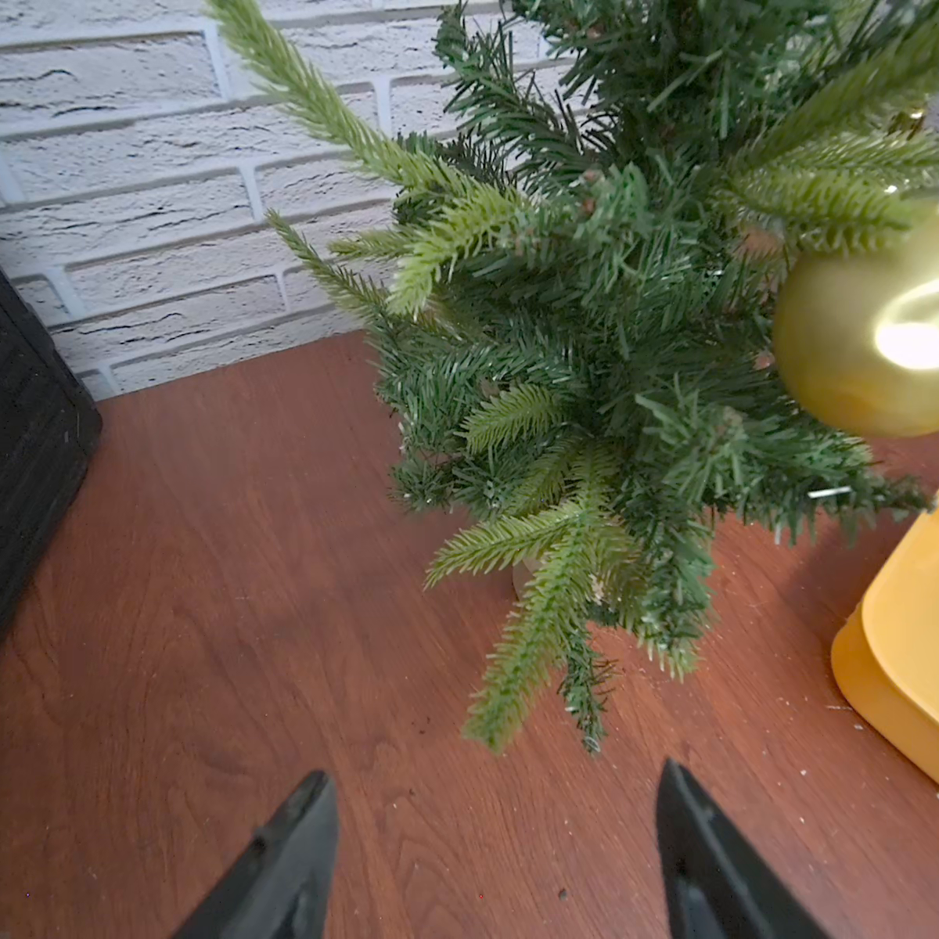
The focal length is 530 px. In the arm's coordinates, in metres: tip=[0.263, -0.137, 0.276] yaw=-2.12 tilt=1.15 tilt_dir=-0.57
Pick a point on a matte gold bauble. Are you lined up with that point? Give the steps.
Matte gold bauble: pixel (910, 316)
Going straight down, the gripper lands at: (480, 889)
Gap right in the picture ≈ 0.092 m
Gap up in the picture ≈ 0.082 m
Picture right, in the arm's axes = (cos(yaw), sin(yaw)) = (cos(-2.12), sin(-2.12)) = (-0.522, -0.853)
Picture up, in the arm's axes = (-sin(yaw), cos(yaw)) = (0.853, -0.522)
Move = gap right × picture right + gap up × picture up = 0.092 × (-0.522, -0.853) + 0.082 × (0.853, -0.522) = (0.022, -0.121) m
Target = tip + move = (0.263, -0.137) + (0.022, -0.121) = (0.285, -0.258) m
Distance to move = √(0.022² + (-0.121)²) = 0.123 m
Lined up (within 0.02 m)? 0.123 ≥ 0.02, so no
